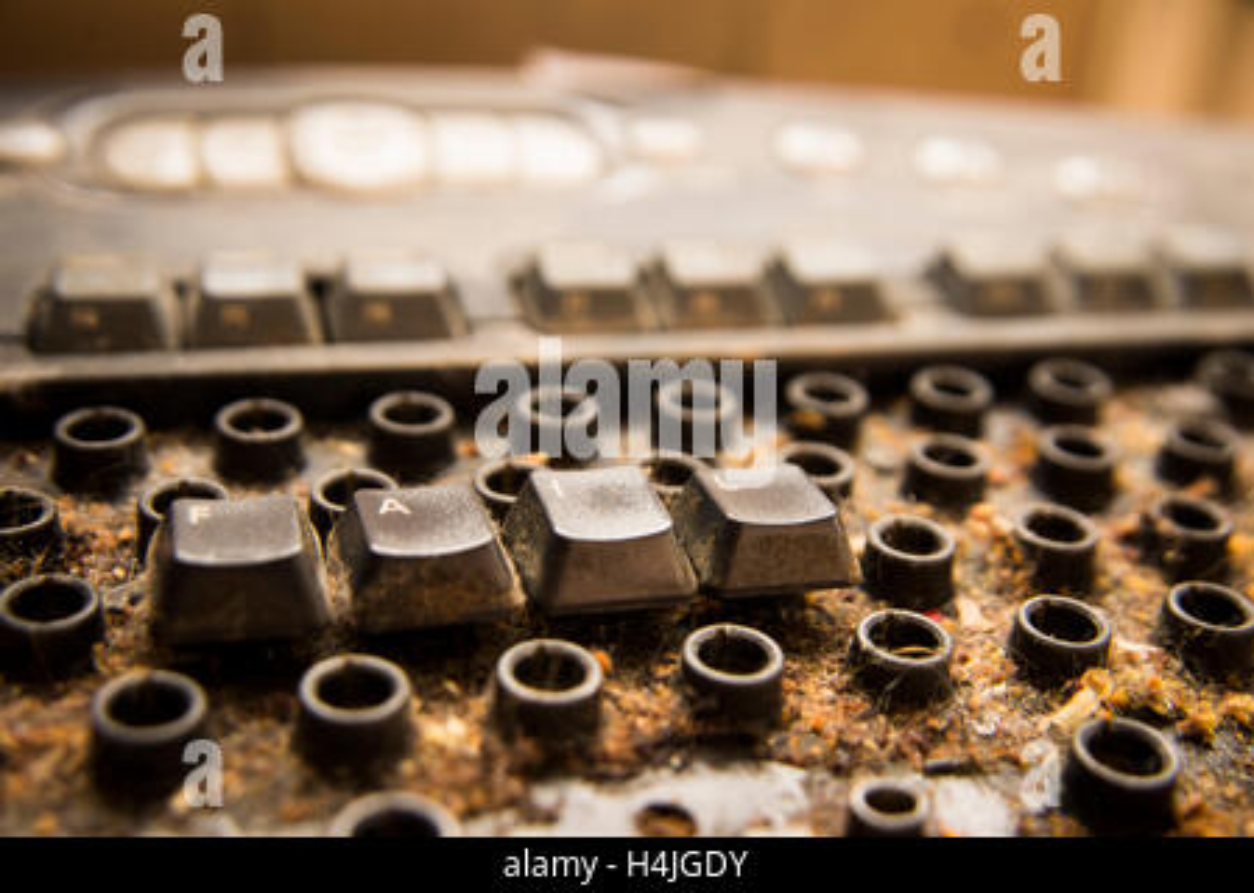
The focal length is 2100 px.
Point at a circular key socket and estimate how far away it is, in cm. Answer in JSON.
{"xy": [395, 816], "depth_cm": 18.4}
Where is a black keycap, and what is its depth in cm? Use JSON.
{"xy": [596, 542], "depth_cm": 20.7}
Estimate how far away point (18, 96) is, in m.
0.295
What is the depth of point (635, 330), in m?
0.262
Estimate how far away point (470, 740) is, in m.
0.195
